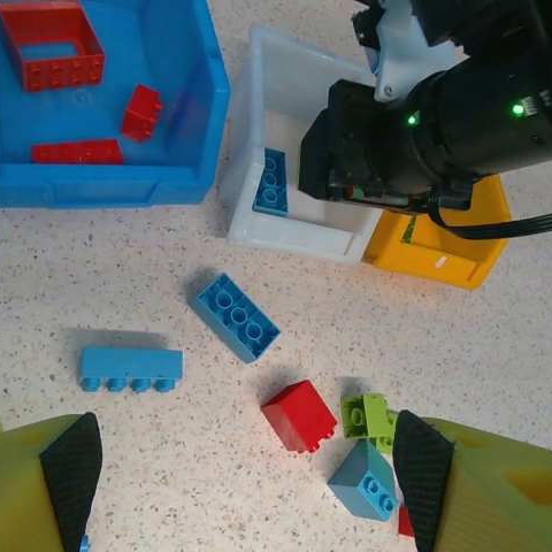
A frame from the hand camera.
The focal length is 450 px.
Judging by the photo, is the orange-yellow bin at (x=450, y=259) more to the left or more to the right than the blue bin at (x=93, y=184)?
right
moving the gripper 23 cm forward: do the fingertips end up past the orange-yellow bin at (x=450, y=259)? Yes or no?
No.
